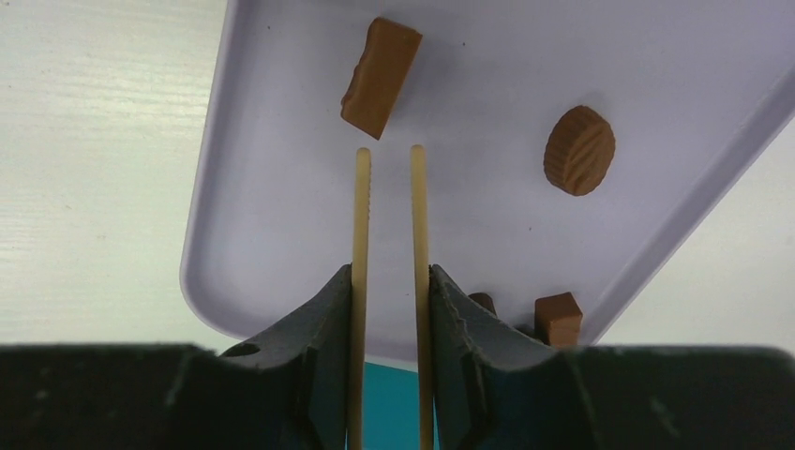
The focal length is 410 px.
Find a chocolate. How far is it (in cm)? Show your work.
Location: (393, 39)
Opposite edges: (355, 68), (401, 86)
Apparent span = sqrt((401 - 355)**2 + (86 - 68)**2) = 49 px
Actual span ~ 1.7 cm
Distance = focal length * actual span / apparent span = 410 * 1.7 / 49 = 14.2 cm
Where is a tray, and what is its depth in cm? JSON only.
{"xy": [677, 66], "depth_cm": 16.2}
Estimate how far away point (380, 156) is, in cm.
16.5
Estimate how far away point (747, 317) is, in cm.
26.5
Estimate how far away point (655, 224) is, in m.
0.206
